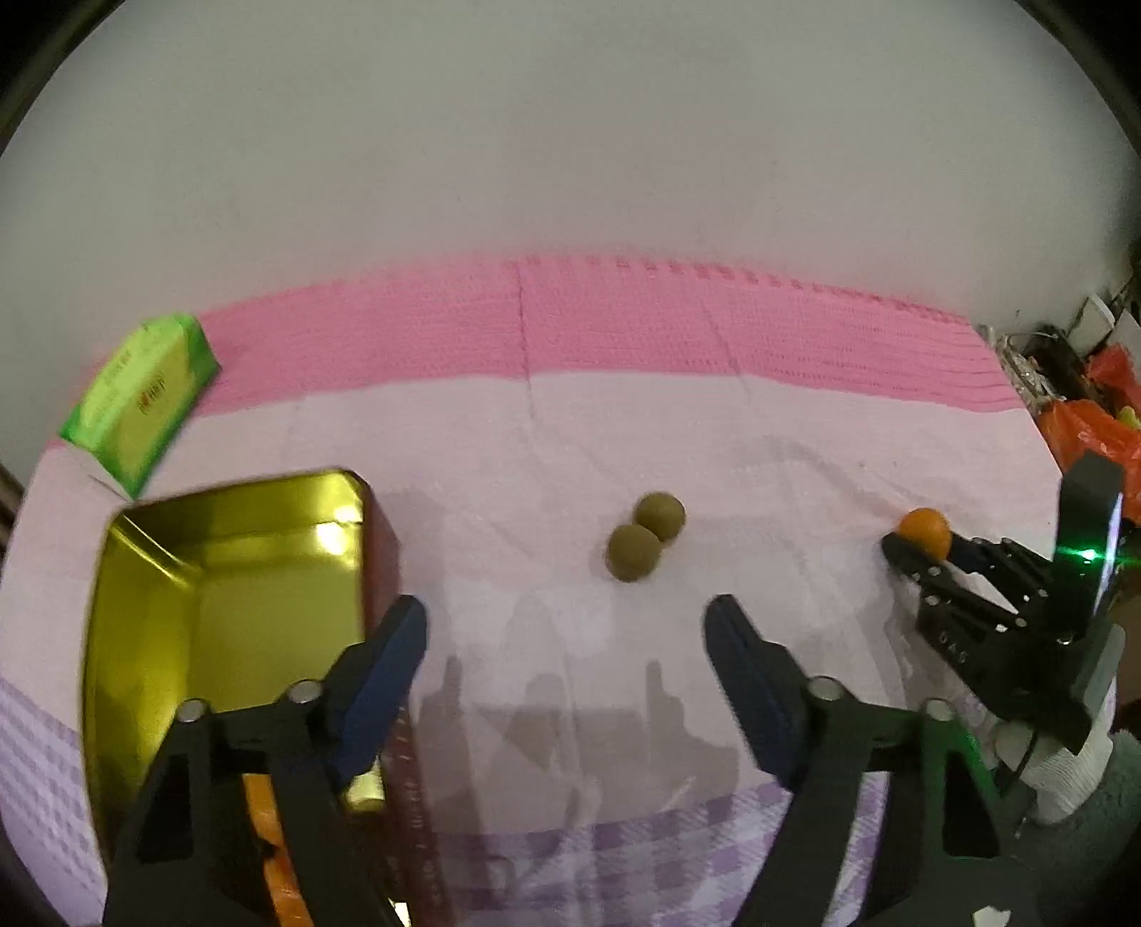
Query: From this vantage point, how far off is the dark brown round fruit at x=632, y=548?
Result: 0.19 meters
